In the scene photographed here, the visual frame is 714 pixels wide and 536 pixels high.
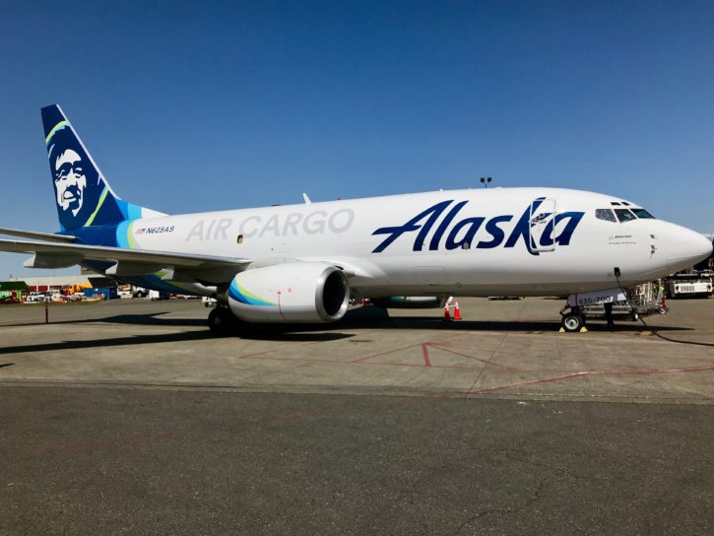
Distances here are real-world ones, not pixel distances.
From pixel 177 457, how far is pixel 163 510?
3.57 ft

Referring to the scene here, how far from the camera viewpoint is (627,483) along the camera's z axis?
3753 mm

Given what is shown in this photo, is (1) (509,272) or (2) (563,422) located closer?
(2) (563,422)

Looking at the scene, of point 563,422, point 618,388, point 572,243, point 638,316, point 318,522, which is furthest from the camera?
point 638,316

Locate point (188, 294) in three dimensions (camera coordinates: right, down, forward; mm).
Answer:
(-5565, 863, 17465)

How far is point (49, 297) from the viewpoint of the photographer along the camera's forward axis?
2509 inches

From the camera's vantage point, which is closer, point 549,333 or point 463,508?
point 463,508

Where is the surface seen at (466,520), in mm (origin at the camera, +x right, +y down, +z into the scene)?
(674, 1557, 3261)

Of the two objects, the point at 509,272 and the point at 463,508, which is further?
the point at 509,272

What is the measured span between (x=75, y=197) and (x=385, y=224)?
41.2 feet

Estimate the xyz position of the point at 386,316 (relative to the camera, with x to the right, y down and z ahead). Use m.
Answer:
(1.11, 1.83, 19.82)

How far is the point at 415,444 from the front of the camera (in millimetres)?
4742

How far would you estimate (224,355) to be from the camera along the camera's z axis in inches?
425

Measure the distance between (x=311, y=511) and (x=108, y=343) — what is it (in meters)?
11.5

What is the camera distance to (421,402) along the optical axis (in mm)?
6351

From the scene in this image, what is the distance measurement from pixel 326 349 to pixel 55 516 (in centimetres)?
789

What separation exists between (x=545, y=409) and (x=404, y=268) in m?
8.54

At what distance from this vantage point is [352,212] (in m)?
15.2

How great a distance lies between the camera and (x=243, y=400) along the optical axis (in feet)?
22.0

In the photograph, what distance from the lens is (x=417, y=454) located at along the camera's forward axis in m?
4.48

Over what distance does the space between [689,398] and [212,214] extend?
1512 centimetres

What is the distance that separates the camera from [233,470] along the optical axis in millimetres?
4194

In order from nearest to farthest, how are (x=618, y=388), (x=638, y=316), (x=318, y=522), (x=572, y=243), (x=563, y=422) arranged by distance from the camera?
(x=318, y=522) → (x=563, y=422) → (x=618, y=388) → (x=572, y=243) → (x=638, y=316)
